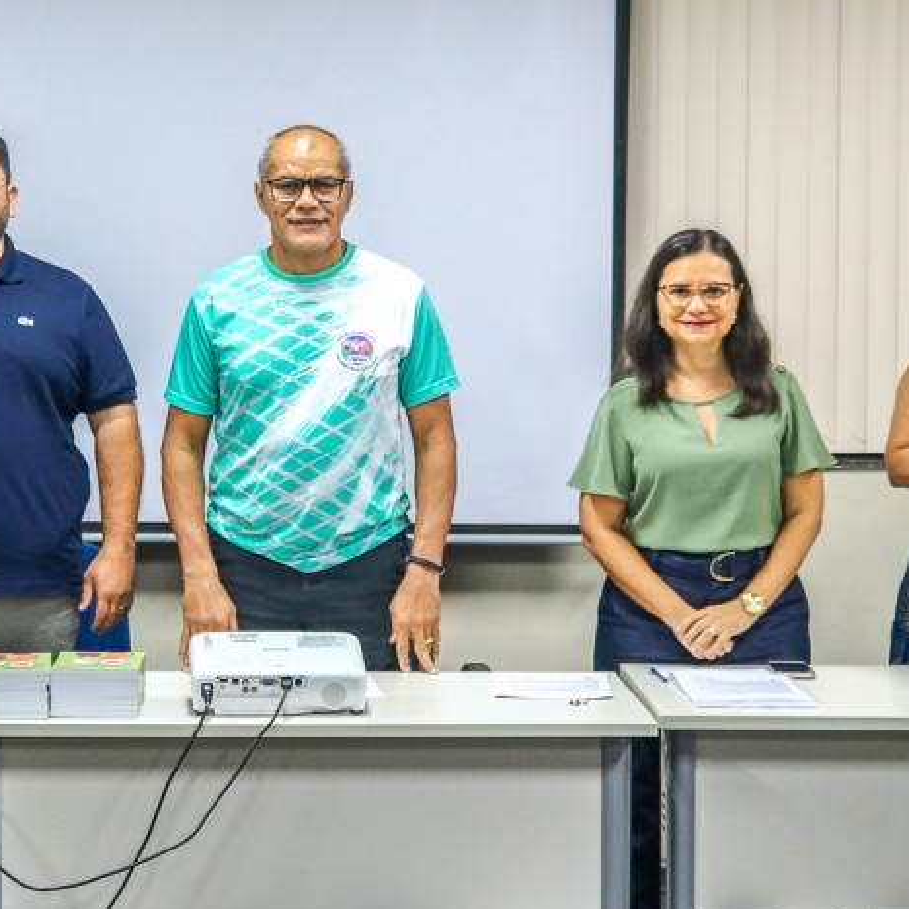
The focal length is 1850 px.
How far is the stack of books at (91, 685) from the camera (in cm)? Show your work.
Endpoints: (48, 685), (145, 685)
True size: about 16.5 cm
Size in the image = 145 - 48 = 97 px
Depth = focal length * true size / size in the image = 1850 * 16.5 / 97 = 314.7 cm
